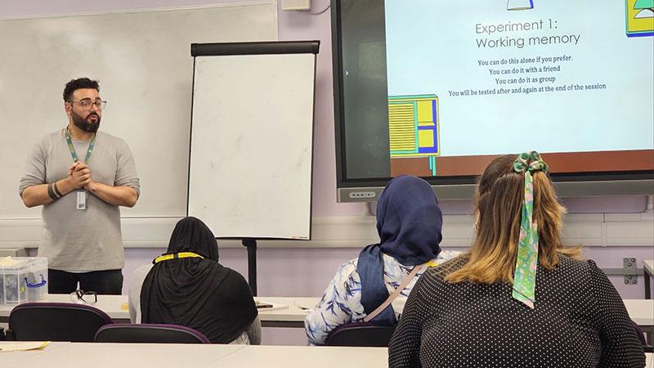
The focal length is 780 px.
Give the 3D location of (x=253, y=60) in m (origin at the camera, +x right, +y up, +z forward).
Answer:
(-0.45, 0.76, 4.82)

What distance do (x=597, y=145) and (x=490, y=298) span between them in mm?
3068

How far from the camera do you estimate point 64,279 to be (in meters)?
4.35

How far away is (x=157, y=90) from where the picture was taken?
516cm

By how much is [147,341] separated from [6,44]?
3.61 m

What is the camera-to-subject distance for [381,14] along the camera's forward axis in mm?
4656

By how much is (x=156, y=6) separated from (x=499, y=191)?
12.9 feet

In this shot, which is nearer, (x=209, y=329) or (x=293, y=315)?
(x=209, y=329)

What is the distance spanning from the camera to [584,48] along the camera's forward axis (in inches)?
175

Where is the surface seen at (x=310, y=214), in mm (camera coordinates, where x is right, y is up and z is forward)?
(-100, -184, 4660)

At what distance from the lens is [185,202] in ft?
16.9

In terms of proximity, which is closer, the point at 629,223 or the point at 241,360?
the point at 241,360

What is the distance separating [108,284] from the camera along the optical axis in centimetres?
439

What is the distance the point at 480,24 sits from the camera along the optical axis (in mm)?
4570

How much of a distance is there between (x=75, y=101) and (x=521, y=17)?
102 inches

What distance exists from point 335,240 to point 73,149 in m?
1.68

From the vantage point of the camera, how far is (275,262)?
5082 mm

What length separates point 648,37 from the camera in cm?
436

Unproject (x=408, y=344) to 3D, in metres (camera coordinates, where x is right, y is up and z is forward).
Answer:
(0.19, -0.37, 1.79)

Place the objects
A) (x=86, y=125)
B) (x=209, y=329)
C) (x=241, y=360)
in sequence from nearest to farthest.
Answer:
(x=241, y=360), (x=209, y=329), (x=86, y=125)

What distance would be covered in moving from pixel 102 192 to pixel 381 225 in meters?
2.16

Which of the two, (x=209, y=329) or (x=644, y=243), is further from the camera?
(x=644, y=243)

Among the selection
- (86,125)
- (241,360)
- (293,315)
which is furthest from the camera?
(86,125)
